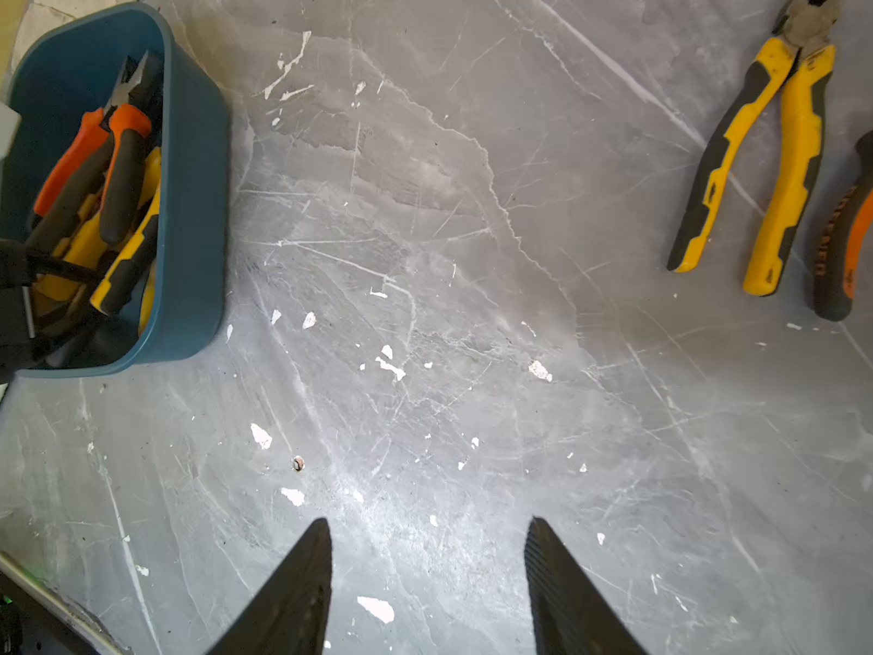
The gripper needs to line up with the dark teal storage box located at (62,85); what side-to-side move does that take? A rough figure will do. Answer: 0.29 m left
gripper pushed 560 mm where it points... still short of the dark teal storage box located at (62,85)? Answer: no
